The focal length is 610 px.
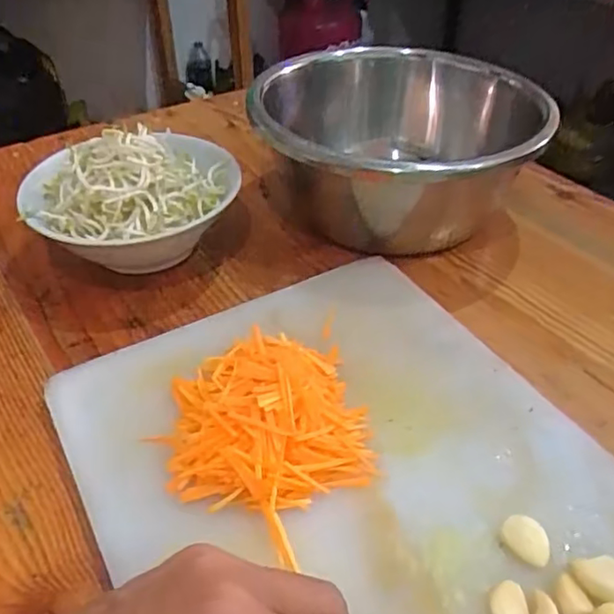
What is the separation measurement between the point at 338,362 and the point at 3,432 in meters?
0.198

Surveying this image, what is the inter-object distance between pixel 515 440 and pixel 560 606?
88 mm

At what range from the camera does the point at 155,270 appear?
0.458m

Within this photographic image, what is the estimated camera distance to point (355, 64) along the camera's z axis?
0.534m

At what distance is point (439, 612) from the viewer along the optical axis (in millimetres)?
263

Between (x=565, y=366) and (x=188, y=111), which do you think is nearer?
(x=565, y=366)

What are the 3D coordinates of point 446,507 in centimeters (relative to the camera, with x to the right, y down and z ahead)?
(6.9, 9.9, 29.8)

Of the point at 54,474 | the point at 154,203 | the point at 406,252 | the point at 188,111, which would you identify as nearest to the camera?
the point at 54,474

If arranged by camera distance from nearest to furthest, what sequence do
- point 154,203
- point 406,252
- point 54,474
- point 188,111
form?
point 54,474 < point 154,203 < point 406,252 < point 188,111

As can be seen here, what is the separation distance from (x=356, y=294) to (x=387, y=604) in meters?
0.204

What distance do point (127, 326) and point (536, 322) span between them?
27.7cm

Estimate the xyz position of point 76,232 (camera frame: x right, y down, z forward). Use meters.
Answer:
(-0.156, -0.051, 0.414)

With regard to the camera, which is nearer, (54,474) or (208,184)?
(54,474)

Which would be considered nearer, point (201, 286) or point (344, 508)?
point (344, 508)

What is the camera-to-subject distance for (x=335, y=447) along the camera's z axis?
1.018ft

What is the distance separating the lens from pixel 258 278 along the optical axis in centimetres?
45.7

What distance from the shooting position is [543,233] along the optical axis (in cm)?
49.1

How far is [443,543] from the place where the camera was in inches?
11.21

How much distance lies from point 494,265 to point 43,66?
162.7cm

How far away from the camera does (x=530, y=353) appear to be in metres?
0.390

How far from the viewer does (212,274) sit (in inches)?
17.83

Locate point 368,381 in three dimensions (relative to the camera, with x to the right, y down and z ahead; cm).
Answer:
(3.6, 4.4, 35.8)

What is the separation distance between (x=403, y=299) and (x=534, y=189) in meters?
0.209
